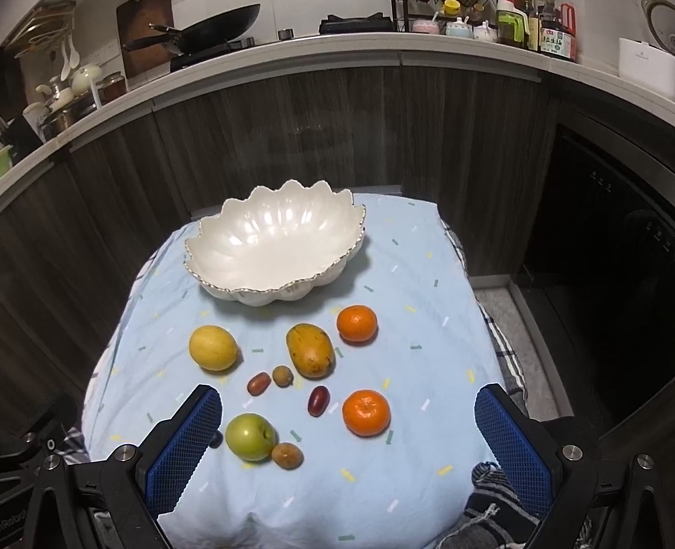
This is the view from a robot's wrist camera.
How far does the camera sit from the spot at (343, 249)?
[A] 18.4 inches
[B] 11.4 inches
A
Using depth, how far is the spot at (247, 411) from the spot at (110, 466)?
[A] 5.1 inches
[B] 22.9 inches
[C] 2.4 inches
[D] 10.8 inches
D
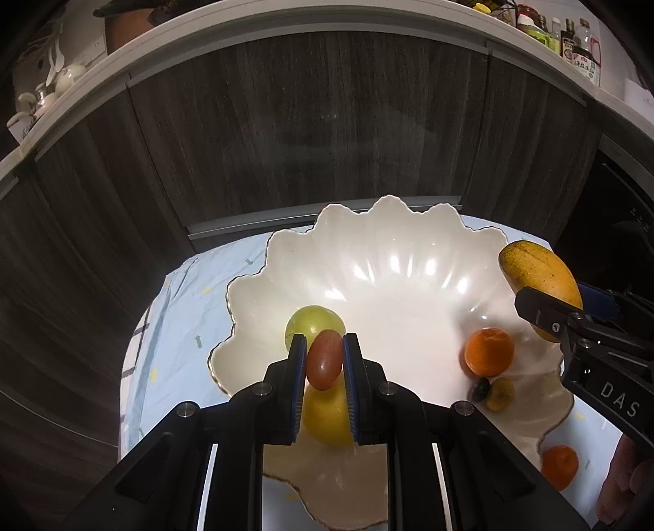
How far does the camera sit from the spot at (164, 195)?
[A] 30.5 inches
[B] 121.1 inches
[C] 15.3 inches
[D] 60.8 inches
C
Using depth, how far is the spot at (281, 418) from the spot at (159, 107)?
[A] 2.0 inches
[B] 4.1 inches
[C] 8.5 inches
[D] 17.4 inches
D
